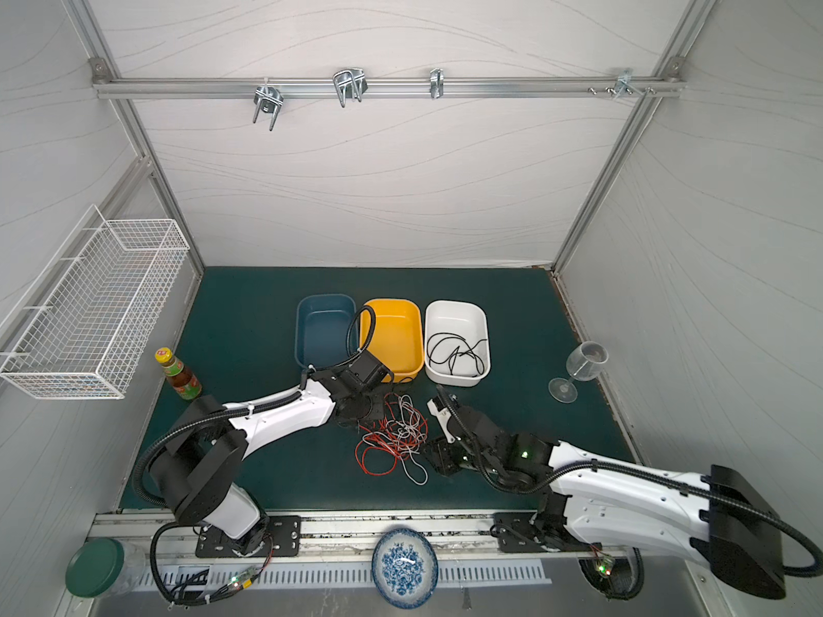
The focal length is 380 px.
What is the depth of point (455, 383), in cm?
96.2
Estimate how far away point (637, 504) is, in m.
0.484
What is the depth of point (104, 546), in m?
0.646
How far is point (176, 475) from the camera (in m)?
0.445
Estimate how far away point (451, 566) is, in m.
0.722
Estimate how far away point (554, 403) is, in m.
0.949
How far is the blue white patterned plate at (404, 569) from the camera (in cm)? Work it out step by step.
Edges: (371, 569), (438, 569)
Real size ≈ 12.2 cm
Apparent size = 438 − 371 = 67 px
Distance = focal length × real size / apparent size = 380 × 12.2 / 67 = 69.2 cm
